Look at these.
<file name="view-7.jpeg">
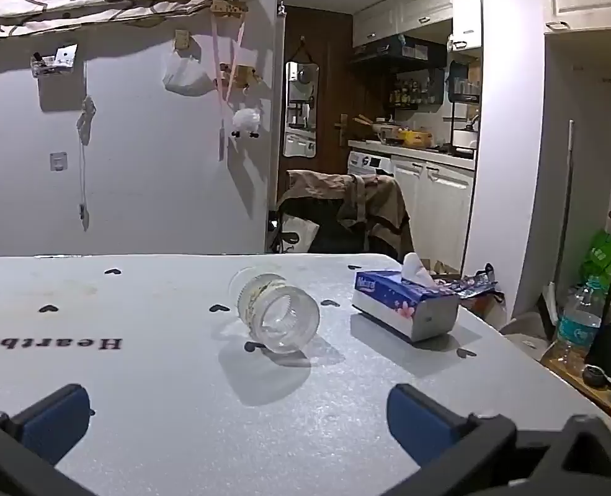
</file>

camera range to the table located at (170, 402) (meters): 0.39
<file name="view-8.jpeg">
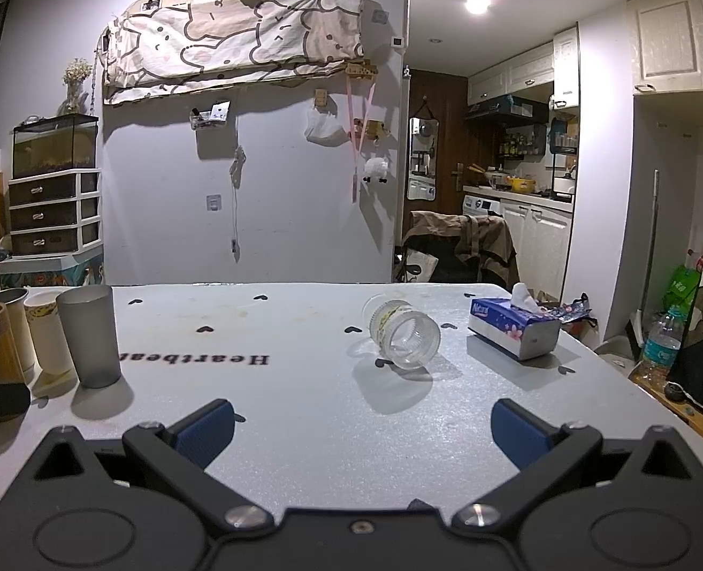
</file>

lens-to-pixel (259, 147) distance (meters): 1.31
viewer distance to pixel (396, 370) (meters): 0.49
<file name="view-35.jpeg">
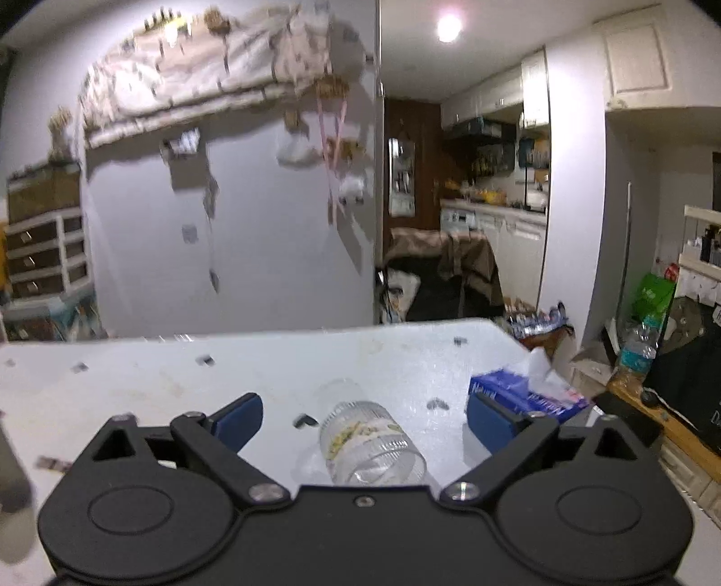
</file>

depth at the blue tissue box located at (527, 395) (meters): 0.30
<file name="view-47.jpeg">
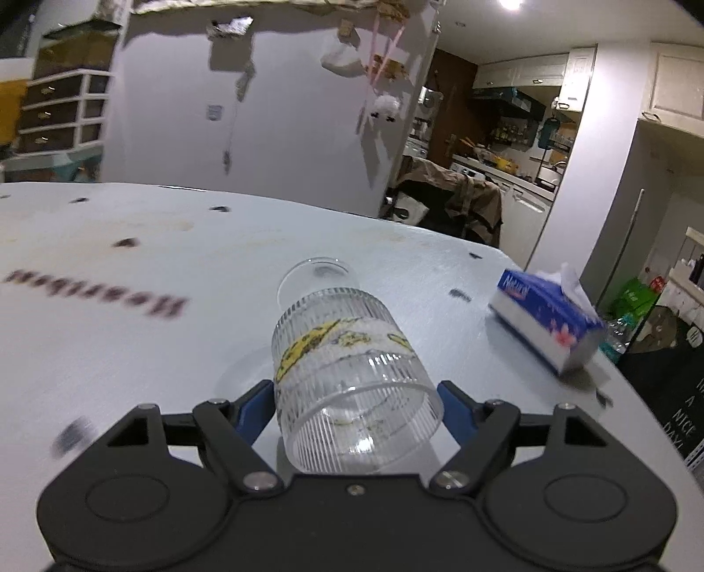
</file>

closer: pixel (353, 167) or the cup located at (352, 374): cup located at (352, 374)
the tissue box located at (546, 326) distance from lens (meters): 0.28
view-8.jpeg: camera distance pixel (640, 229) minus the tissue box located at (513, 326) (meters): 0.96
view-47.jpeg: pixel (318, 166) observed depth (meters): 1.06
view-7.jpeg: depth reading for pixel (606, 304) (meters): 1.43
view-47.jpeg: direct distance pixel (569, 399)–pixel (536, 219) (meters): 1.84
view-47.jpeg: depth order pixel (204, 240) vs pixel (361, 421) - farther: pixel (204, 240)
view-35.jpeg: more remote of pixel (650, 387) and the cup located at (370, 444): pixel (650, 387)
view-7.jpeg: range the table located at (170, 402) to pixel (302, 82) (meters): 3.43
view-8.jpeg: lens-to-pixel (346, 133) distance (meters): 1.33
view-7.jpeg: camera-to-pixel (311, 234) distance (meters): 1.45
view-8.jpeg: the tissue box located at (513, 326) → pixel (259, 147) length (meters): 1.11
